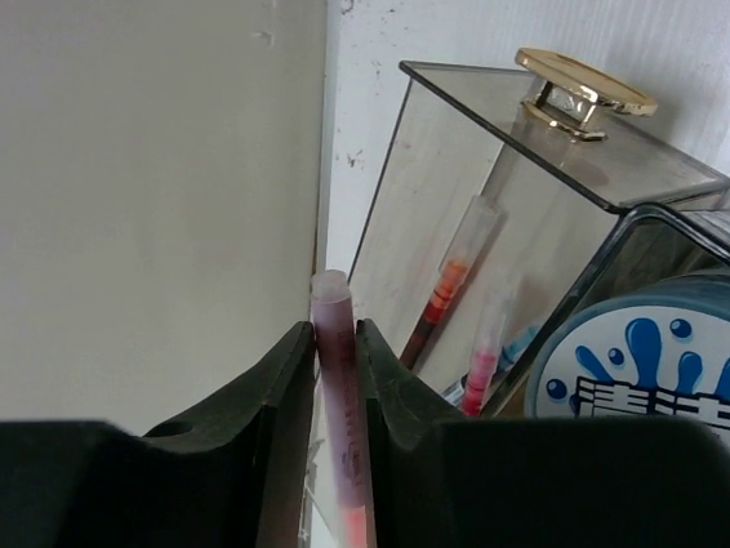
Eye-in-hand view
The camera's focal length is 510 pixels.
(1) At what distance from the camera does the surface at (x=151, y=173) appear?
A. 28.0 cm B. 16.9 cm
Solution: A
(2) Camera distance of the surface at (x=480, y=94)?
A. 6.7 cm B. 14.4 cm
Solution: B
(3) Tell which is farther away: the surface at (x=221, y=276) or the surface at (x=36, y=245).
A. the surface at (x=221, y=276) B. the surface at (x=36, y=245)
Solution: A
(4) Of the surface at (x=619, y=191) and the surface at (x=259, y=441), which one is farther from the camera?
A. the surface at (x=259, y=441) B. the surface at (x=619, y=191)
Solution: B
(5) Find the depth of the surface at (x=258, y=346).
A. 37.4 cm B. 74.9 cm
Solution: A
